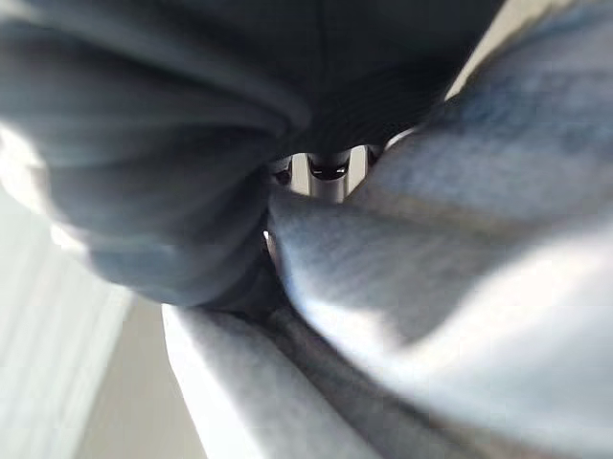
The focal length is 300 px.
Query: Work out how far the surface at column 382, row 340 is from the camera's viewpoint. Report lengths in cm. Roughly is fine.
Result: around 7 cm
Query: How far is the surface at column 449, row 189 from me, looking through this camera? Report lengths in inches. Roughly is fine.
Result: around 3 in
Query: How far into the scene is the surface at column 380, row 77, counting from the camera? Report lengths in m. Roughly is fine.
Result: around 0.06 m
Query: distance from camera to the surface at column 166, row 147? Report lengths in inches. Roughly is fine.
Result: around 2 in
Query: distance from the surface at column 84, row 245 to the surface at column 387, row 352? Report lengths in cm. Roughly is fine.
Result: around 7 cm
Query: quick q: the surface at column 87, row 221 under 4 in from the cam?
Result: yes
